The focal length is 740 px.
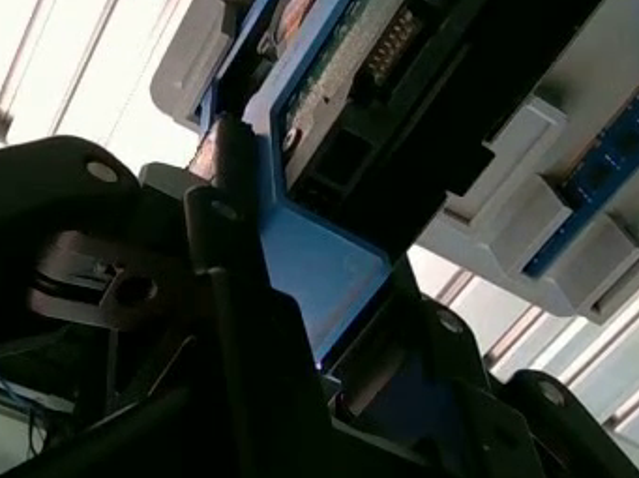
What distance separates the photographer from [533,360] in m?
0.353

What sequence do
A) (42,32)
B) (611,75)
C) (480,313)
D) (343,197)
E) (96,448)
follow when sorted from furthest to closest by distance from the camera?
(480,313)
(611,75)
(42,32)
(343,197)
(96,448)

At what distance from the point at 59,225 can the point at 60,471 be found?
0.040 m

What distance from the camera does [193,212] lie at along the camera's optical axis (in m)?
0.108

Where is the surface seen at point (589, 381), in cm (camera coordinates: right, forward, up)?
(12.6, 36.1, -6.7)

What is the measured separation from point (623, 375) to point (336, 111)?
290 mm

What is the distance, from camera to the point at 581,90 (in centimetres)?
28.1

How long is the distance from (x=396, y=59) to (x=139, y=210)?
4.6 centimetres

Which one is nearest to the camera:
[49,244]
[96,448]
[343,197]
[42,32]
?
[96,448]

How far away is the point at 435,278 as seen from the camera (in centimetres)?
32.5

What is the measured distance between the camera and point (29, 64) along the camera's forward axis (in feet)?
0.866

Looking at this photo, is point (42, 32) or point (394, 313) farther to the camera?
point (42, 32)

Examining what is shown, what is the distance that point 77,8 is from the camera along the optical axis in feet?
0.837

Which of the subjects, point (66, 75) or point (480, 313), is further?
point (480, 313)

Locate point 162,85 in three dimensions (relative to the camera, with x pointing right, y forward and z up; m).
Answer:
(-0.057, 0.266, 0.056)

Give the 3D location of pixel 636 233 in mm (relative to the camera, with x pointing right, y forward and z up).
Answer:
(127, 314, 2)

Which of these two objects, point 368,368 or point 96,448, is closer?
point 96,448

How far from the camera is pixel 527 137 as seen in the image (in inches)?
10.96

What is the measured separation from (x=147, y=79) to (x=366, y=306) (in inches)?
6.70

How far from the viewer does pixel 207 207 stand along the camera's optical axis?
0.361 feet

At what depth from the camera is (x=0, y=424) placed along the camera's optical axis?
1239 millimetres

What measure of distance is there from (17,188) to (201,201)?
28 mm
